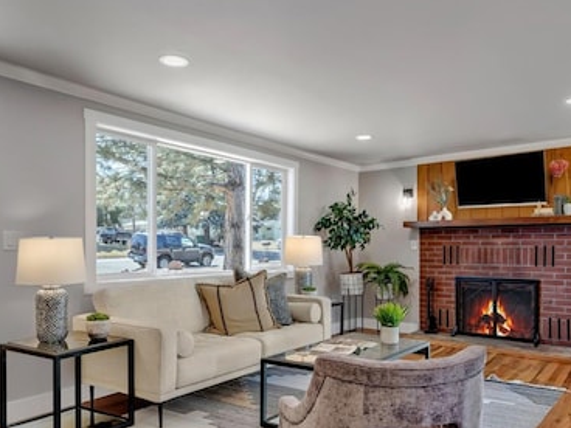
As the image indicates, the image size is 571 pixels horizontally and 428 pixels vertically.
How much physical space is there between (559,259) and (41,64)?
5.17 meters

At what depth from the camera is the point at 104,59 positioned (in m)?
3.22

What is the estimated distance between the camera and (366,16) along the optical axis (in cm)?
262

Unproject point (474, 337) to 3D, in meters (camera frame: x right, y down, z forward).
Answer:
(2.19, 1.44, 5.93)

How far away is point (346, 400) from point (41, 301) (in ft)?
6.88

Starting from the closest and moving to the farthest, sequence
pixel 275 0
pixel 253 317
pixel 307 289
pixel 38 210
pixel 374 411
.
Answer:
pixel 374 411 → pixel 275 0 → pixel 38 210 → pixel 253 317 → pixel 307 289

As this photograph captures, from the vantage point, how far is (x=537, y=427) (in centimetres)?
322

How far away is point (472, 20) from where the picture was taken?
2.68 m

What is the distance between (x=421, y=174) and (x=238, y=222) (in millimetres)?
2560

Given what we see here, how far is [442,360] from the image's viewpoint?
1724mm

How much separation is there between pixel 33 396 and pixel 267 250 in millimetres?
2959

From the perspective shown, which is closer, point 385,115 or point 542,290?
point 385,115

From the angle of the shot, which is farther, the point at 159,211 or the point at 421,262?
the point at 421,262

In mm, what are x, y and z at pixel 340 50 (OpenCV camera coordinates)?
(318, -940, 3065)

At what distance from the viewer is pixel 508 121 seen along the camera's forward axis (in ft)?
15.5

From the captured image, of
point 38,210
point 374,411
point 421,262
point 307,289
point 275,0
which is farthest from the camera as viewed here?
point 421,262

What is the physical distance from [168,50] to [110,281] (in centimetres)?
187

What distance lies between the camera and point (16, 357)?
10.7ft

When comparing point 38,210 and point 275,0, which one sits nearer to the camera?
point 275,0

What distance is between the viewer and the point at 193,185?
192 inches

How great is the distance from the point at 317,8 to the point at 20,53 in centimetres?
183

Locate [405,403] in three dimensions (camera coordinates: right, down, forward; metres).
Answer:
(0.39, 0.62, 1.65)

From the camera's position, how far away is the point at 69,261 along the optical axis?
2978 millimetres
